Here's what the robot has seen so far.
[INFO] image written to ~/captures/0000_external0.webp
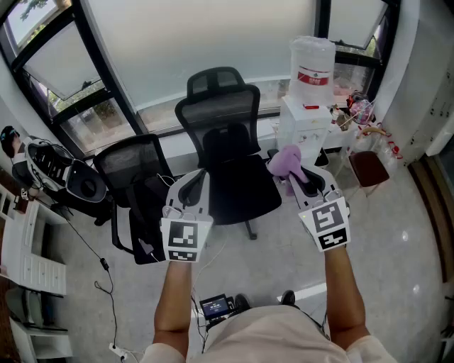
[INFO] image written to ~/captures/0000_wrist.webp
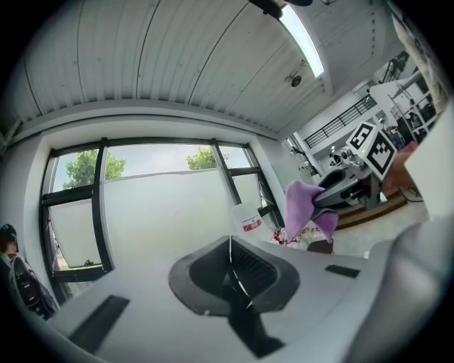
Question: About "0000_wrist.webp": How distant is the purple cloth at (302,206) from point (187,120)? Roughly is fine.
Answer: 1.7 m.

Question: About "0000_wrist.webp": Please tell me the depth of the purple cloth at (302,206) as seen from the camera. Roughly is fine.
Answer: 0.2 m.

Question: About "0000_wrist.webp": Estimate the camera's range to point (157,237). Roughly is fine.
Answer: 0.9 m.

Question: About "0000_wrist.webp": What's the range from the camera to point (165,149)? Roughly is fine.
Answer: 1.4 m.

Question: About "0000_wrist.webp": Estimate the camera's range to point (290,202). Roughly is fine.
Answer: 0.2 m.

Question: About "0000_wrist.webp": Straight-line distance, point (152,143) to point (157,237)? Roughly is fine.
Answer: 1.3 m.

